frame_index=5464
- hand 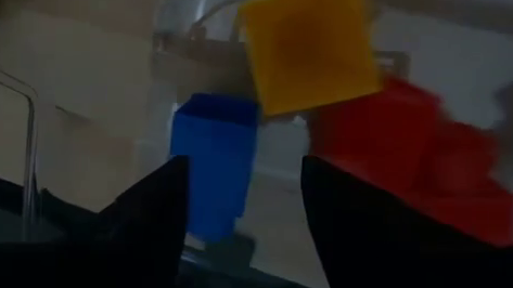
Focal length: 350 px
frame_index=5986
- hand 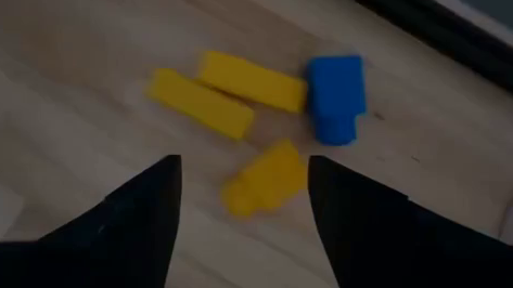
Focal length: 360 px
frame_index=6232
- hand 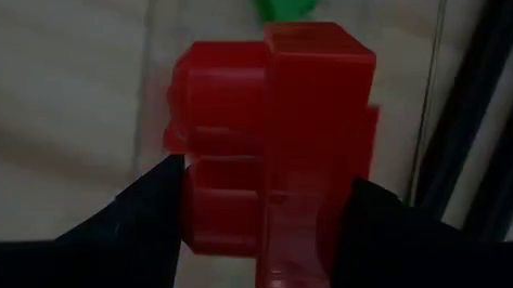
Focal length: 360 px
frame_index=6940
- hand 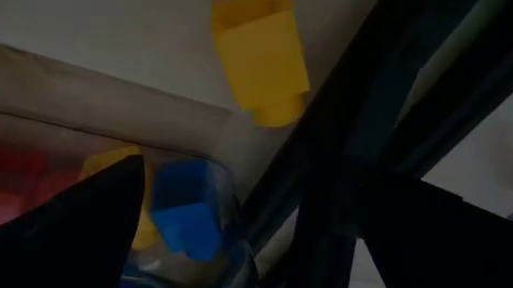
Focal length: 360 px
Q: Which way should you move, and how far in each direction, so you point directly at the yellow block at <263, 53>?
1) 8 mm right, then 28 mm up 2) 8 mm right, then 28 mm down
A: 1
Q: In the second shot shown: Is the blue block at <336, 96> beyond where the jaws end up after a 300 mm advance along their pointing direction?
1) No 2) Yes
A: 1
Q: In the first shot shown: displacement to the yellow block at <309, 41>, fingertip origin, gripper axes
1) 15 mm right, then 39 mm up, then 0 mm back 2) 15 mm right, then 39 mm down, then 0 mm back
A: 1
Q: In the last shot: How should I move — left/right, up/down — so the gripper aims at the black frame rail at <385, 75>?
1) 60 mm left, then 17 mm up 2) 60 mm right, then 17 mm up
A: 2
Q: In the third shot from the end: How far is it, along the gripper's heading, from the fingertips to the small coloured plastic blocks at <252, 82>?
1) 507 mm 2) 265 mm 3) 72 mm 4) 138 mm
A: 4
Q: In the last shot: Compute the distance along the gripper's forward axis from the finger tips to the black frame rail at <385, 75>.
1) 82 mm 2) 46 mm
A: 2
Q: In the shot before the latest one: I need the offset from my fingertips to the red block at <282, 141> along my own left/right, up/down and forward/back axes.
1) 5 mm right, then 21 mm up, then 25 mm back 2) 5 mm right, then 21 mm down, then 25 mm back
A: 1
